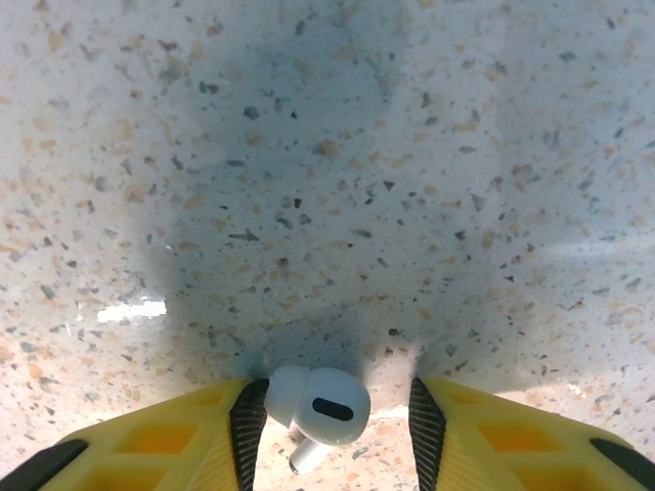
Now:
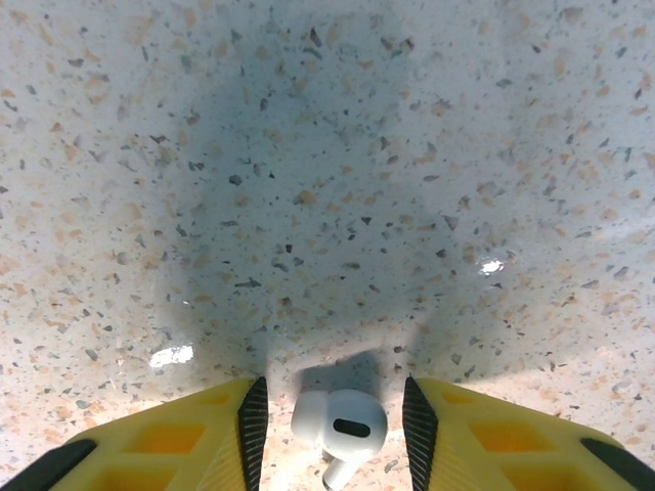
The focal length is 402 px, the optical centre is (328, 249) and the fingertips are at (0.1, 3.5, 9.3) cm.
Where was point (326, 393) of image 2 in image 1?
[308, 370]
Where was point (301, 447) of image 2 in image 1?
[268, 422]
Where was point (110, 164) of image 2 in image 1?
[103, 66]
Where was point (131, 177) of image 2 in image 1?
[127, 87]
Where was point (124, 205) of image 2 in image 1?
[113, 119]
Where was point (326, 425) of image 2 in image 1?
[305, 403]
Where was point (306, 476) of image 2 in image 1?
[269, 453]
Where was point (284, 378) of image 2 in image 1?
[264, 348]
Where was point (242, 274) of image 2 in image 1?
[239, 224]
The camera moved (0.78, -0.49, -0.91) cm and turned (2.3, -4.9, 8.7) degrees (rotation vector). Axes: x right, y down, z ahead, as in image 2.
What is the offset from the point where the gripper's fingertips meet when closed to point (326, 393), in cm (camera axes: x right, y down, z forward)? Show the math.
Match in image 1: (308, 370)
Lens distortion: small
Without the rotation = (308, 370) rotated by (-2.3, 4.9, -8.7) degrees = (362, 387)
Parallax in x = 362 - 326 = 36 px
Pixels from centre = 362 - 328 = 34 px
Depth = (focal length * move right - pixels from centre * move ahead) / parallax = (402 * 0.78 - 34 * (-0.91)) / 36 = (313.56 - (-30.94)) / 36 = 344.5 / 36 = 9.6 cm
Right of the camera = (x - centre x) * depth / focal length = (326 - 328) * 9.6 / 402 = 0.0 cm
Down from the camera = (y - centre y) * depth / focal length = (393 - 249) * 9.6 / 402 = 3.4 cm
From the fingertips = (right, down, depth) - fingertips = (0.0, 3.4, 9.6) - (0.1, 3.5, 9.3) = (-0.1, -0.1, 0.3) cm
Between the fingers? yes
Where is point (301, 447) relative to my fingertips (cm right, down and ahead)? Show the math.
Match in image 1: (268, 422)
Lens distortion: small
Without the rotation = (268, 422) rotated by (-2.3, 4.9, -8.7) degrees = (330, 445)
Parallax in x = 330 - 301 = 29 px
Pixels from centre = 330 - 328 = 2 px
Depth = (focal length * move right - pixels from centre * move ahead) / parallax = (402 * 0.78 - 2 * (-0.91)) / 29 = (313.56 - (-1.82)) / 29 = 315.38 / 29 = 10.9 cm
Right of the camera = (x - centre x) * depth / focal length = (301 - 328) * 10.9 / 402 = -0.7 cm
Down from the camera = (y - centre y) * depth / focal length = (447 - 249) * 10.9 / 402 = 5.4 cm
From the fingertips = (right, down, depth) - fingertips = (-0.7, 5.4, 10.9) - (0.1, 3.5, 9.3) = (-0.8, 1.9, 1.6) cm
Between the fingers? no
